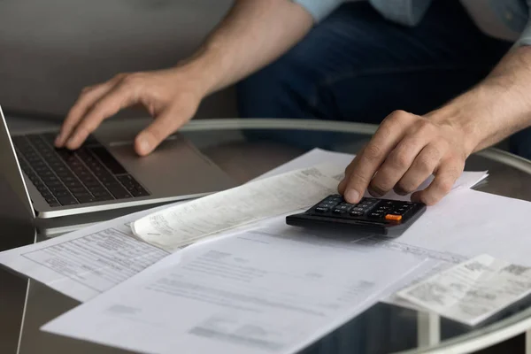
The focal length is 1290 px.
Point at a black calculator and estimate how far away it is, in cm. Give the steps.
Position in the image: (360, 216)
Opposite edges: (286, 218), (424, 211)
Size in the image = √((424 − 286)² + (218 − 211)²) = 138 px
Physical size ≈ 11.7 cm
Depth = focal length × physical size ÷ size in the image = 1290 × 11.7 ÷ 138 = 109.4 cm
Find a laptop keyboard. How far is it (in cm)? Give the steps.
Position in the image: (74, 171)
Opposite edges: (18, 155), (149, 194)
Size in the image = √((149 − 18)² + (194 − 155)²) = 137 px
Physical size ≈ 13.9 cm
Depth = focal length × physical size ÷ size in the image = 1290 × 13.9 ÷ 137 = 130.9 cm
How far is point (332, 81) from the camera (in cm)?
175.1
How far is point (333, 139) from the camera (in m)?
1.461
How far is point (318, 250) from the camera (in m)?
1.059
